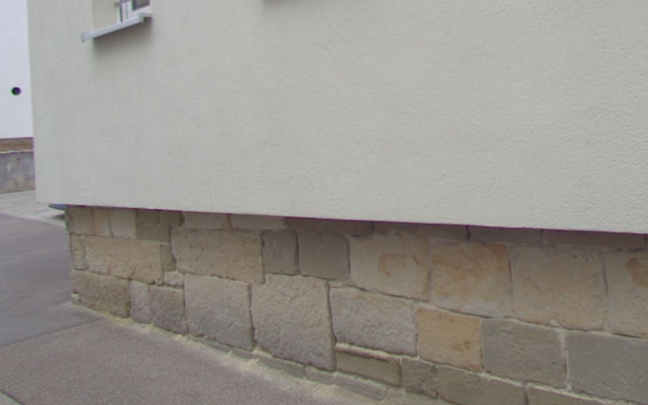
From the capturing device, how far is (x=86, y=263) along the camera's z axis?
18178mm

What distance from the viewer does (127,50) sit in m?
4.46

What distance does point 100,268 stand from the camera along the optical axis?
18.3 meters

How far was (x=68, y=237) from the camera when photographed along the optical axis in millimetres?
9582

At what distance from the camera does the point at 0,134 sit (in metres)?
17.1

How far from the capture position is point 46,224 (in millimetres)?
11173

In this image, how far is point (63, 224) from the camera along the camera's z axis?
10967mm
